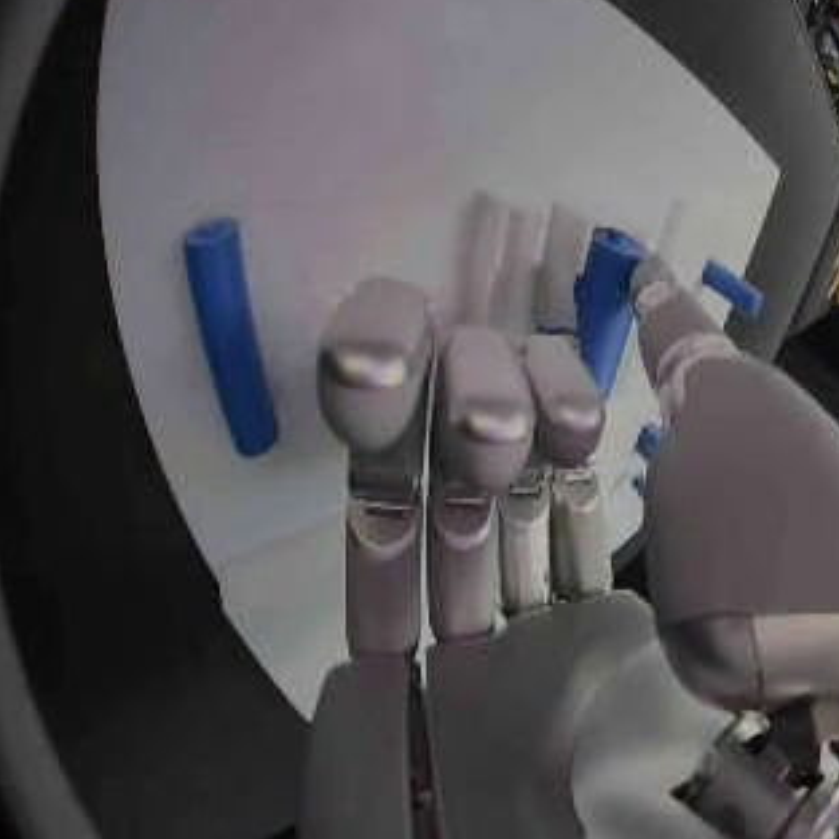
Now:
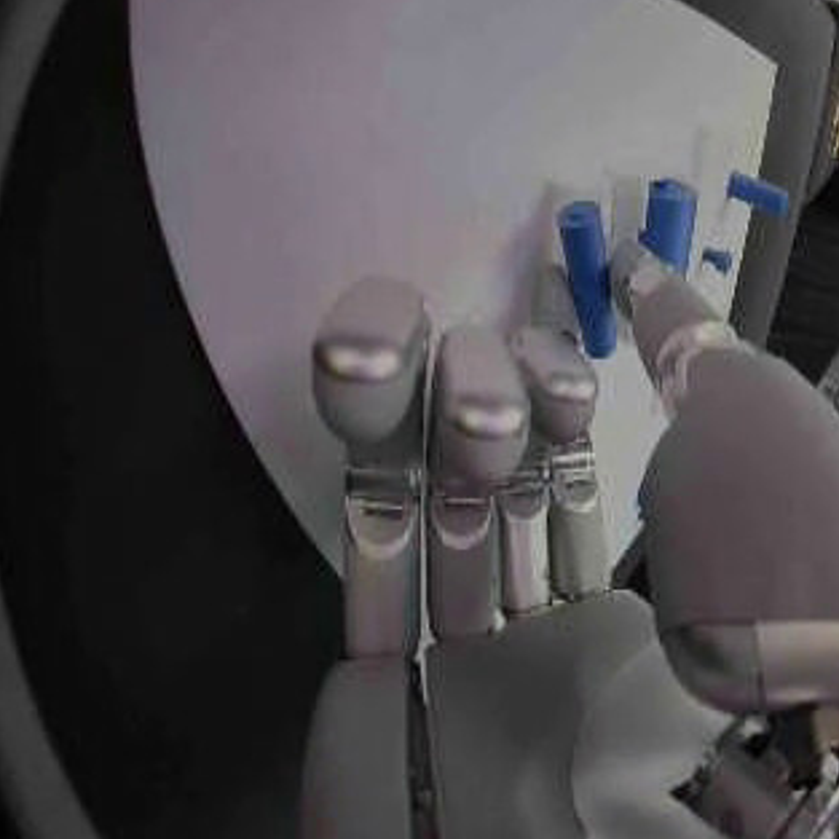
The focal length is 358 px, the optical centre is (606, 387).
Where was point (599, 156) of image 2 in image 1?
[556, 178]
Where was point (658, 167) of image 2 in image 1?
[623, 223]
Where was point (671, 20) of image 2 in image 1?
[669, 73]
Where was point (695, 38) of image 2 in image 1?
[694, 104]
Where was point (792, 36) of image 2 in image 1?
[802, 150]
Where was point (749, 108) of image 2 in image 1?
[742, 203]
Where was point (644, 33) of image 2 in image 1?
[635, 73]
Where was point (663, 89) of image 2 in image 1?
[646, 140]
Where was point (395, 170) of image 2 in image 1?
[327, 101]
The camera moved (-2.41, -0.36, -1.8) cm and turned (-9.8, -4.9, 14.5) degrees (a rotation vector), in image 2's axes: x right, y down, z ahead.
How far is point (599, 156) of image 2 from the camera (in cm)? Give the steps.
In image 1: (556, 178)
Lens distortion: too large to triangulate
Depth by eye: about 13.6 cm
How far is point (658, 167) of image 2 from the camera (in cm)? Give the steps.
In image 1: (623, 223)
Lens distortion: too large to triangulate
Depth by eye: about 17.0 cm
